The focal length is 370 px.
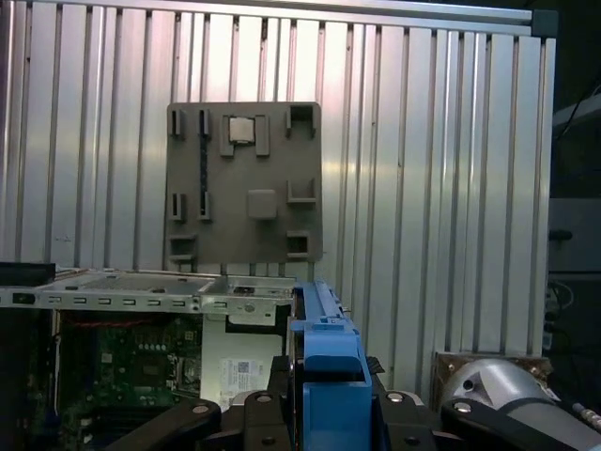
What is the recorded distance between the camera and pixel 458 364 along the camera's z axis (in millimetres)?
512

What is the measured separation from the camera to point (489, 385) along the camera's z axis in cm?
46.6

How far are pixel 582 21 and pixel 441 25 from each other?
53.17 inches

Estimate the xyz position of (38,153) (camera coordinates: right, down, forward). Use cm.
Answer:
(-35.3, -10.5, 50.0)

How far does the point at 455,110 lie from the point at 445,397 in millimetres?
398

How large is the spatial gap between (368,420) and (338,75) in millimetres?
490

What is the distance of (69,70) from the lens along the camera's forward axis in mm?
502

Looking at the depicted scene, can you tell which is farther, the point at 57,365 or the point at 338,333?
the point at 57,365

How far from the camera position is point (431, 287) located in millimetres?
520

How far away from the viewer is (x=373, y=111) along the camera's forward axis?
52.3 centimetres

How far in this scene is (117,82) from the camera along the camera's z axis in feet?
1.66

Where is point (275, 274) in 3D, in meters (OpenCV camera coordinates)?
(-0.032, 0.060, 0.512)

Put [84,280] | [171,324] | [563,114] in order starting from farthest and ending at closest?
[563,114]
[171,324]
[84,280]

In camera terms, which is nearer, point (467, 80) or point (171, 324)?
point (171, 324)

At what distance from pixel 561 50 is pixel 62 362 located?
5.946 ft

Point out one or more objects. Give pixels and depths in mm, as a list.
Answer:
- grey fixture plate (243,183): 503 mm
- disk (325,370): 119 mm

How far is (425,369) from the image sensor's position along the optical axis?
52.0cm

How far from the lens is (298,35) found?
0.52m
